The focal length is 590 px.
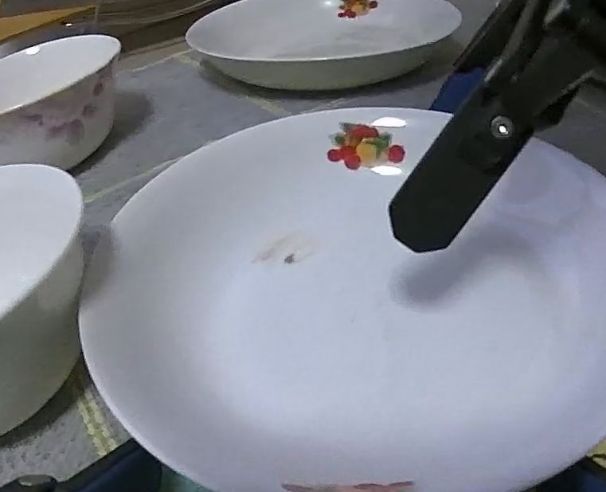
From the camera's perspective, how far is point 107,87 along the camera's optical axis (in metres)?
0.29

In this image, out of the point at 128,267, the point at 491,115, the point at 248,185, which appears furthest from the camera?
the point at 248,185

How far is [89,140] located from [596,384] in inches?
10.17

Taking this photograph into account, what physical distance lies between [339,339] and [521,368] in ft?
0.18

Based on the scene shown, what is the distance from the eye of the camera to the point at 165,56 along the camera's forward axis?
440 mm

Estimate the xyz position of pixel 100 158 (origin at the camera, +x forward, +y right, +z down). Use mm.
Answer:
(307, -109, -48)

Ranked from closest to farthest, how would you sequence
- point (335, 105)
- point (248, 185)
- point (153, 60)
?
point (248, 185) < point (335, 105) < point (153, 60)

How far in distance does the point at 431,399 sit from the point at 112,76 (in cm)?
22.9

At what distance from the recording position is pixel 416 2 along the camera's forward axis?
404mm

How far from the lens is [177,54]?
1.409 ft

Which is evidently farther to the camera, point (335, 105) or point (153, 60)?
point (153, 60)

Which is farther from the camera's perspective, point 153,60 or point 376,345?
point 153,60

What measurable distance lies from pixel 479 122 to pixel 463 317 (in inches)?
2.85

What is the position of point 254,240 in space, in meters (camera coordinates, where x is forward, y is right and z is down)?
(0.221, -0.018, -0.002)

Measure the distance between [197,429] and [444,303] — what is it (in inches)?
3.49

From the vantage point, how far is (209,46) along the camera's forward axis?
0.37m

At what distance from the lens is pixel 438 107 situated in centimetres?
24.0

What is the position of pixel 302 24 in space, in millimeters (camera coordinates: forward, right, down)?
(428, -3, -167)

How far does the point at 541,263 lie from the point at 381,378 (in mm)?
70

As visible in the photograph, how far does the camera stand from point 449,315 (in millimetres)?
183

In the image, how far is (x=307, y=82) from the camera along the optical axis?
1.058ft

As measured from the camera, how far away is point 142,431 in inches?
4.91

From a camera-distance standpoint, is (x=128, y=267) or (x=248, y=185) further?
(x=248, y=185)
